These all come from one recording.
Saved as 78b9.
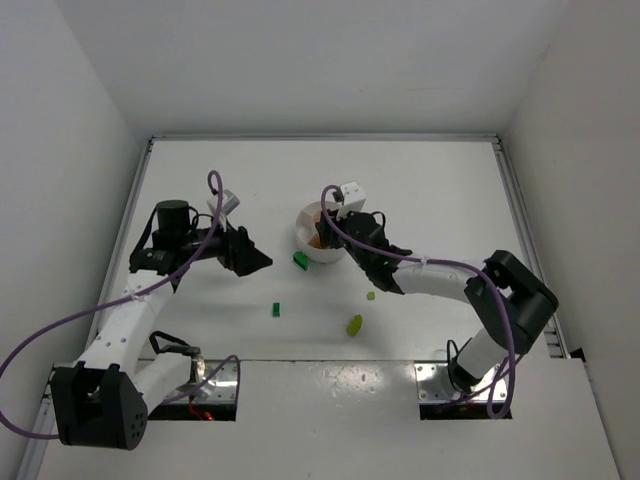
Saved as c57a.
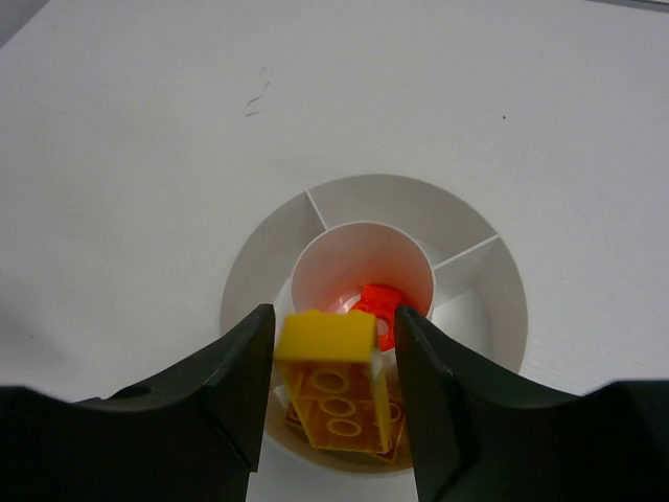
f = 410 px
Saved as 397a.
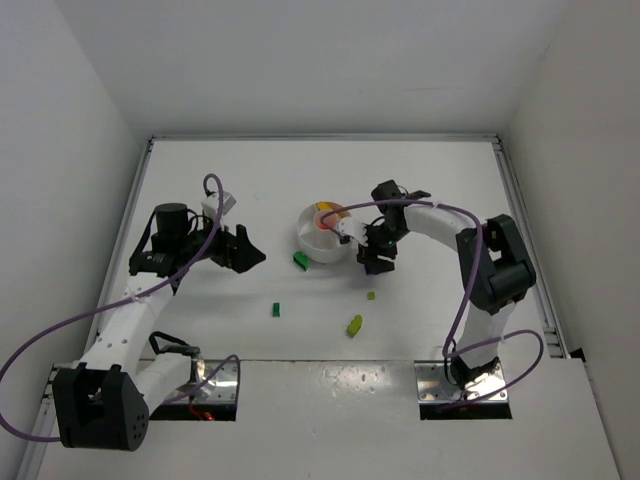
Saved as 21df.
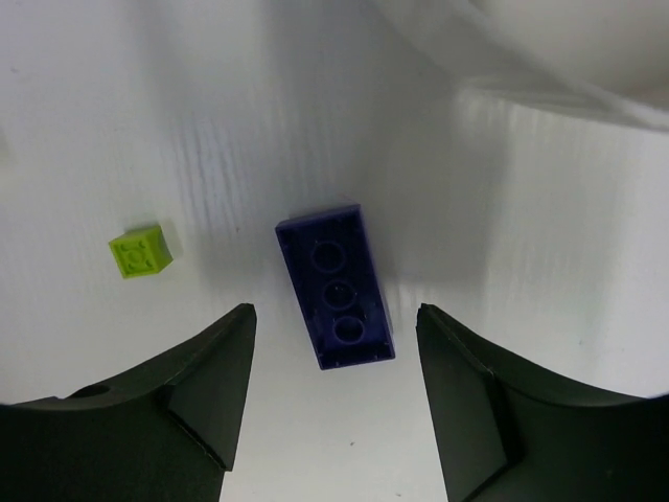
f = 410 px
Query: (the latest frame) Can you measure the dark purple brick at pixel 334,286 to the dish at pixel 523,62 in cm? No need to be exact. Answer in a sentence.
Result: The Euclidean distance from the dark purple brick at pixel 334,286 to the dish at pixel 523,62 measures 10 cm.
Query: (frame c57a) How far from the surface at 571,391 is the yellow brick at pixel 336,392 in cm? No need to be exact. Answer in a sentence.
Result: As the crow flies, the yellow brick at pixel 336,392 to the surface at 571,391 is 19 cm.
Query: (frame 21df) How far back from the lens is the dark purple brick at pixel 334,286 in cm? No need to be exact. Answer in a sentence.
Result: The camera sees the dark purple brick at pixel 334,286 at a depth of 16 cm.
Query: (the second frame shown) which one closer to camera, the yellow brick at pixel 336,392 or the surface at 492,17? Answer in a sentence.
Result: Comparing the yellow brick at pixel 336,392 and the surface at 492,17, the smaller distance from the camera belongs to the yellow brick at pixel 336,392.
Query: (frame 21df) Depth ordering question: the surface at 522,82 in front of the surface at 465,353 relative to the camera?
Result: Nope
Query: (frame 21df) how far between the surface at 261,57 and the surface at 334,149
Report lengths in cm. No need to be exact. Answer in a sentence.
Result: The surface at 261,57 and the surface at 334,149 sit about 4 cm from each other.
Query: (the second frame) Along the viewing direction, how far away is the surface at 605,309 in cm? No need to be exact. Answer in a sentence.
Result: The distance between the lens and the surface at 605,309 is 27 cm.
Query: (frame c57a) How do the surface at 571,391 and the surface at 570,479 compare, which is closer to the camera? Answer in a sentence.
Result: For the surface at 571,391 versus the surface at 570,479, closer to the camera is the surface at 570,479.
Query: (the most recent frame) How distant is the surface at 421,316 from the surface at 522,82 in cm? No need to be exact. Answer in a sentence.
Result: The segment joining the surface at 522,82 and the surface at 421,316 has a length of 9 cm.
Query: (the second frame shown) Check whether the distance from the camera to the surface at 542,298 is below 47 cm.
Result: Yep
